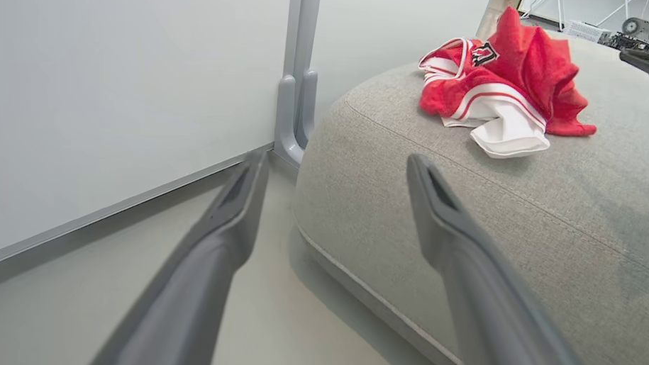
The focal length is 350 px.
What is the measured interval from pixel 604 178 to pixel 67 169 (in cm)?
66.0

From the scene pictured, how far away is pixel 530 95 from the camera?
342mm

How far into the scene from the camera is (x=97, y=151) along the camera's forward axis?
1.632 feet

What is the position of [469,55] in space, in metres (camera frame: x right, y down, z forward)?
(0.179, -0.155, 0.405)

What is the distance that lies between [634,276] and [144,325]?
0.38 meters

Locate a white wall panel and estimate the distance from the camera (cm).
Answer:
(50, 78), 40.1 cm

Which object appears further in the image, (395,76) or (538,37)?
(395,76)

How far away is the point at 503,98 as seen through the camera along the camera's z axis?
0.34 metres

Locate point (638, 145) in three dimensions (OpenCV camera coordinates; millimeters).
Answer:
(368, -42, 385)

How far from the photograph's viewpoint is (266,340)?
519mm

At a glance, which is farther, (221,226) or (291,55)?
(291,55)

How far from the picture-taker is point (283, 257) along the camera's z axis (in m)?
0.64

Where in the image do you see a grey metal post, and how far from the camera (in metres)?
(306,8), 0.642 metres

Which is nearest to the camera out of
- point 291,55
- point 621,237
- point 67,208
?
point 621,237

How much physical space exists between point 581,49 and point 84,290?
1.11m

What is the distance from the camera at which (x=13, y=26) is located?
0.34 meters

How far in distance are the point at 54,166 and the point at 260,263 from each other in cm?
34.3

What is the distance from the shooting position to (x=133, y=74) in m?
0.47

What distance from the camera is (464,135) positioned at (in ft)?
1.25
